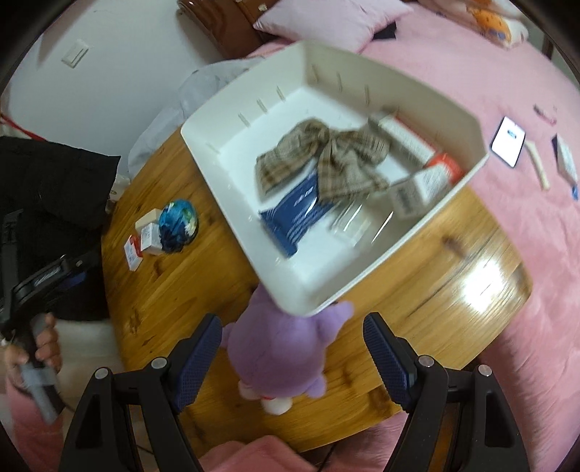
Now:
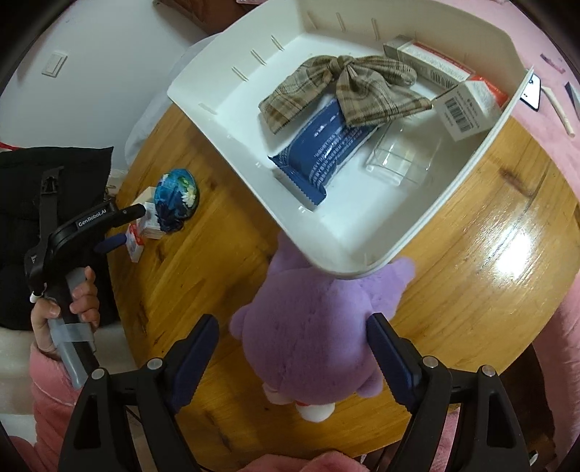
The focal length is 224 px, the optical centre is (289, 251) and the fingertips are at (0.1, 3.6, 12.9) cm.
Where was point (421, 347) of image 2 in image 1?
[357, 367]
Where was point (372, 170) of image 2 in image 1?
[335, 233]
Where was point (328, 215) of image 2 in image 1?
[298, 263]
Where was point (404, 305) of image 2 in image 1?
[344, 335]
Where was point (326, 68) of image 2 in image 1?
[314, 138]
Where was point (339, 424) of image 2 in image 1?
[293, 421]
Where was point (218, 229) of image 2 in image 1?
[212, 258]
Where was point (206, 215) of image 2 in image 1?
[202, 244]
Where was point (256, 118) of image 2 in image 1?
[253, 168]
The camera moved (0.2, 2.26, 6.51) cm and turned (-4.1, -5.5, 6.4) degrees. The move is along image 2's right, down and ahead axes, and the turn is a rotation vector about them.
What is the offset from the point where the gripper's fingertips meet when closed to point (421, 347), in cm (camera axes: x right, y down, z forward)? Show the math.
Match in image 1: (357, 367)
Lens distortion: too large to triangulate
Depth by eye ≈ 13.7 cm
Right of the camera ≈ 10.0 cm
Down from the camera ≈ 7.3 cm
Offset = (right, down, depth) - fingertips = (10.0, 7.3, 13.7) - (0.1, 3.6, 12.9) = (9.9, 3.7, 0.8) cm
Is that point where the fingertips would close? no
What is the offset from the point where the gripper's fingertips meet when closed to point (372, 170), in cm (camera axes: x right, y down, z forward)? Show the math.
Match in image 1: (335, 233)
Lens distortion: too large to triangulate
Depth by eye ≈ 16.1 cm
Right of the camera ≈ 6.5 cm
Down from the camera ≈ -6.4 cm
Offset = (right, down, depth) - fingertips = (6.5, -6.4, 16.1) - (0.1, 3.6, 12.9) = (6.4, -10.0, 3.2) cm
Is that point where the fingertips would close? no
